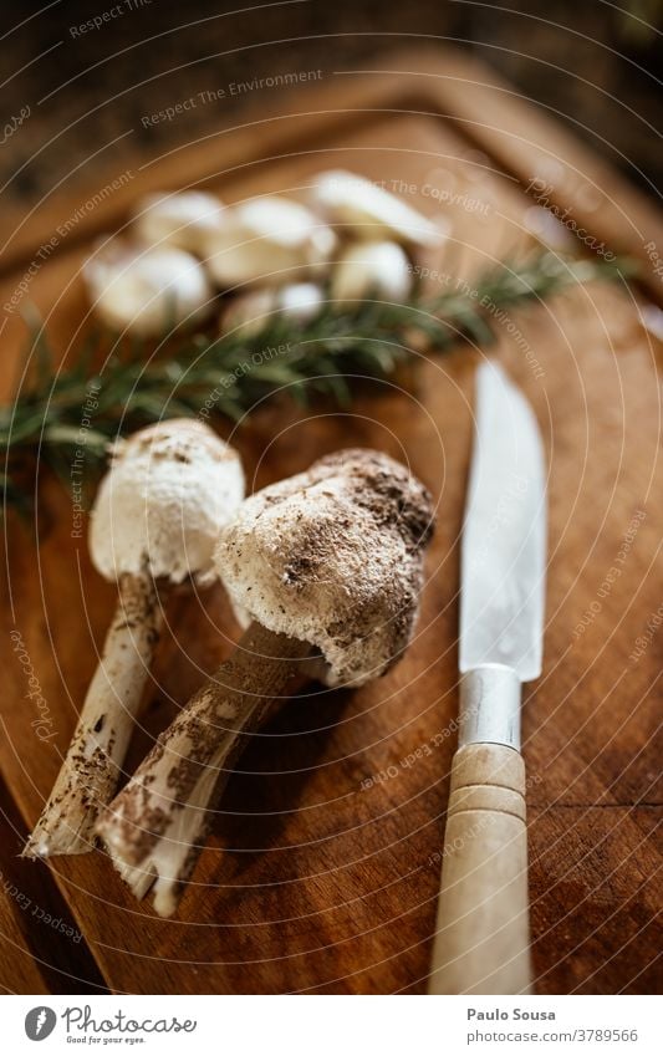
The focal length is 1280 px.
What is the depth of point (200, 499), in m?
0.311
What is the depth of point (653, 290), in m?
0.419
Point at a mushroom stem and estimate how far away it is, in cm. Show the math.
Position in the image: (197, 768)
Edges: (127, 882), (276, 636)
Size in the image = √((276 - 127)² + (882 - 636)²) = 288 px
Physical size ≈ 6.3 cm
Depth = focal length · physical size / size in the image = 1280 · 6.3 / 288 = 28.0 cm
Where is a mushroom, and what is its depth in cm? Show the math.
Position in the image: (295, 633)
Edges: (127, 880), (396, 462)
Size in the image = √((396 - 127)² + (880 - 462)²) = 497 px
Physical size ≈ 11.1 cm
Depth = focal length · physical size / size in the image = 1280 · 11.1 / 497 = 28.6 cm
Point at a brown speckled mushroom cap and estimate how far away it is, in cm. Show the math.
Position in the image: (335, 561)
Edges: (332, 683), (337, 452)
Size in the image = √((337 - 332)² + (683 - 452)²) = 231 px
Physical size ≈ 5.2 cm
Depth = focal length · physical size / size in the image = 1280 · 5.2 / 231 = 28.8 cm
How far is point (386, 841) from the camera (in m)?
0.305
